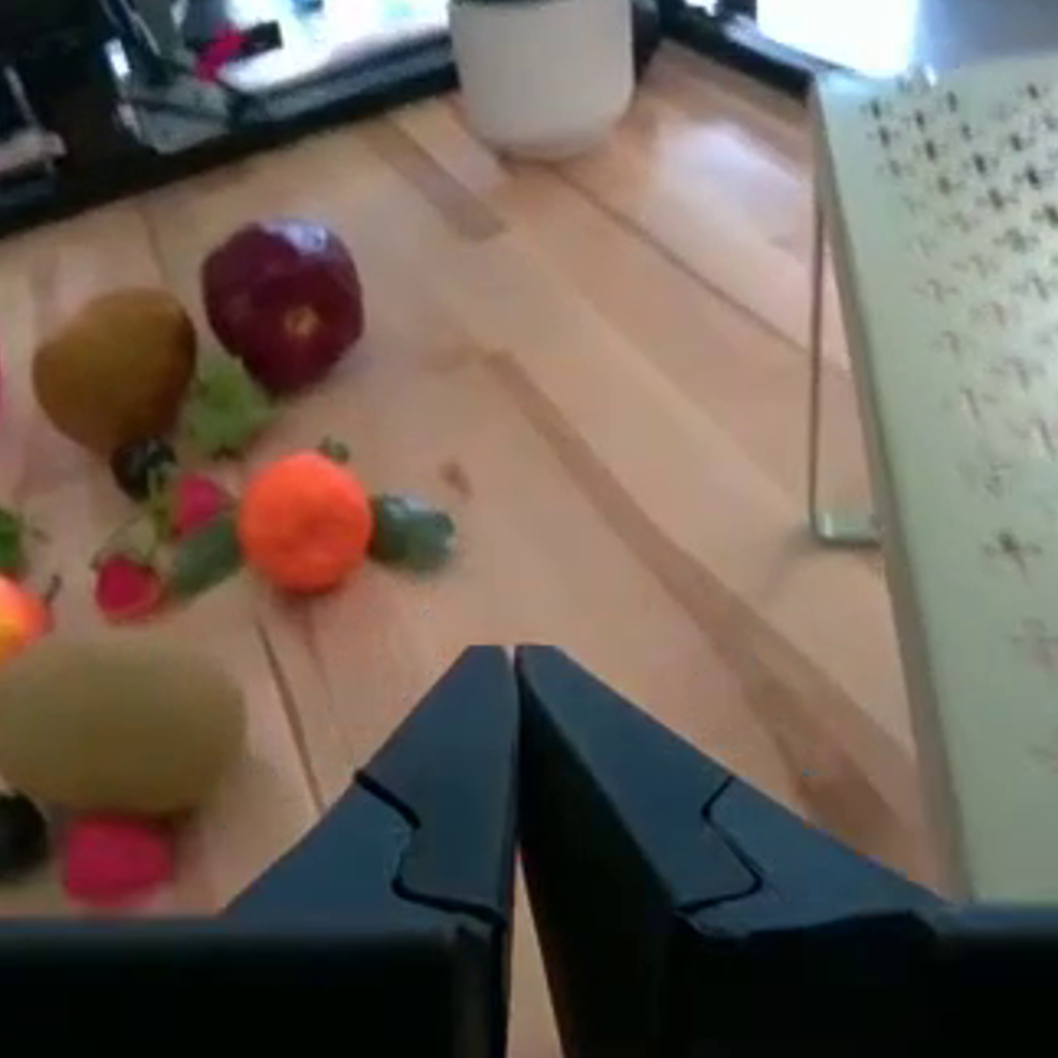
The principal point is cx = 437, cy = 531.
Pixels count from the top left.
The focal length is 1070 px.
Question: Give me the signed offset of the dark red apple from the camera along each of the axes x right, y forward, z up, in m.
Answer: (-0.059, 0.419, 0.100)

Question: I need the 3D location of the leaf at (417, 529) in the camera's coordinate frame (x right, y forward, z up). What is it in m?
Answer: (-0.004, 0.359, -0.001)

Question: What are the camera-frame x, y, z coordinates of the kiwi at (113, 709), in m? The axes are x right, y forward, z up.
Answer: (-0.084, 0.282, -0.049)

